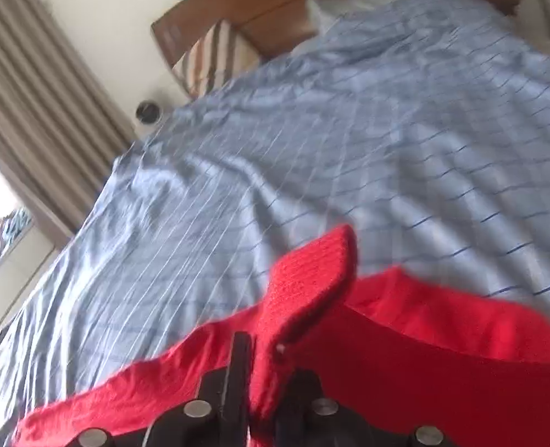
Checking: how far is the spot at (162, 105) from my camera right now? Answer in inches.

78.7

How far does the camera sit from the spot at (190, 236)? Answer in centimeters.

59.3

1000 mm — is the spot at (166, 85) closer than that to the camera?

no

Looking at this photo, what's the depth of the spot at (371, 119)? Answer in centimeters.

63.1

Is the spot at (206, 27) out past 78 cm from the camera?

yes

